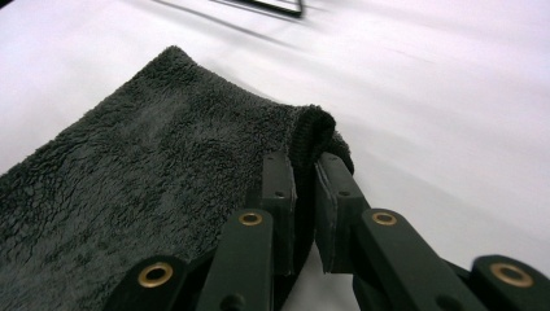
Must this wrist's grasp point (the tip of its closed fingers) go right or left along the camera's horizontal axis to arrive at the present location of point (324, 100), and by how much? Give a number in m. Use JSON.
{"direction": "right", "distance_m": 0.020}

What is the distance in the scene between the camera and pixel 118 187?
0.14 meters

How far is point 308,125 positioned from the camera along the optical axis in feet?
0.33

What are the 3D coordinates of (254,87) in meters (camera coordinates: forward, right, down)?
(0.178, -0.012, -0.043)

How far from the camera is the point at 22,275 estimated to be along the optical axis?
121 mm

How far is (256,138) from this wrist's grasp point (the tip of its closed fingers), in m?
0.03

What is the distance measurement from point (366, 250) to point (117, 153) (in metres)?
0.14

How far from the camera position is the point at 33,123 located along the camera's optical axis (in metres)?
0.22

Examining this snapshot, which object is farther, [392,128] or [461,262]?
[392,128]

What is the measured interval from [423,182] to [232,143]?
3.43 inches

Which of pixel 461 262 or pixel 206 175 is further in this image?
pixel 206 175

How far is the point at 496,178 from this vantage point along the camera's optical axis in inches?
4.55

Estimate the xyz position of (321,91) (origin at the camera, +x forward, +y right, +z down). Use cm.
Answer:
(16.3, 2.7, -3.7)

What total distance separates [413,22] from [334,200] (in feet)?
0.49

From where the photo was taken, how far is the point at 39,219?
0.13m

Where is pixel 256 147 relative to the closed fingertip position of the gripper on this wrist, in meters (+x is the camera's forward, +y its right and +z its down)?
(0.012, -0.017, -0.010)

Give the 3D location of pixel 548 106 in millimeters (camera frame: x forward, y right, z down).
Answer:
(125, 122, -22)

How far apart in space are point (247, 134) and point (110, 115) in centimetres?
9.1

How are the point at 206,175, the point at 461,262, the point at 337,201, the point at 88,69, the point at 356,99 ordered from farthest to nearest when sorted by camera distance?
1. the point at 88,69
2. the point at 356,99
3. the point at 206,175
4. the point at 461,262
5. the point at 337,201

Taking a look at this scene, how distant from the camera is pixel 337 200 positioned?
0.246 feet

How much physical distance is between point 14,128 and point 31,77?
0.07 meters

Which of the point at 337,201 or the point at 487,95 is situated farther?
the point at 487,95

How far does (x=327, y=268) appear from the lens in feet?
0.26

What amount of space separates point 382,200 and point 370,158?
0.070ft

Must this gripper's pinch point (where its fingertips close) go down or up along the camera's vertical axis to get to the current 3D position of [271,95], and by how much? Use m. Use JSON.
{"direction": "up", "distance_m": 0.043}

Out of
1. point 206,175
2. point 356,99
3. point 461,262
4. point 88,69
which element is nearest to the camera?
point 461,262

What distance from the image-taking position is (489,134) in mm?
126
